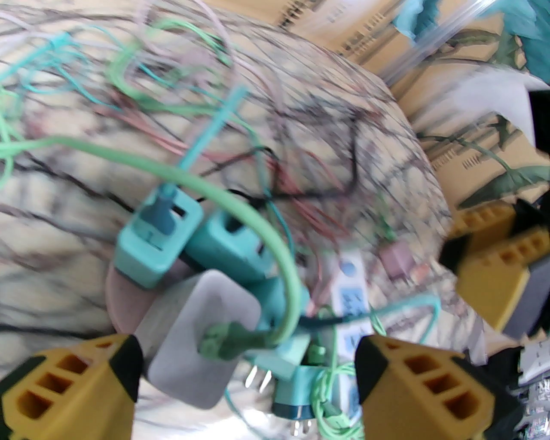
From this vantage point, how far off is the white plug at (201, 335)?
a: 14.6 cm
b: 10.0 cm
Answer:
b
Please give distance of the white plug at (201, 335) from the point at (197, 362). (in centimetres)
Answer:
1.1 cm
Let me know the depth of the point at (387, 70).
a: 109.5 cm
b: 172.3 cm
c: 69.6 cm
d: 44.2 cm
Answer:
c
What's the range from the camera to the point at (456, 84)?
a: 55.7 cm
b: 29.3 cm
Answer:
a
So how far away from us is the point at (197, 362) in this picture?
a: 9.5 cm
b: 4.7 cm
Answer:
a
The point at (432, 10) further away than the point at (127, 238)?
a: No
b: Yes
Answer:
b
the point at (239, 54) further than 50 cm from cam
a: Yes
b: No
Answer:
b
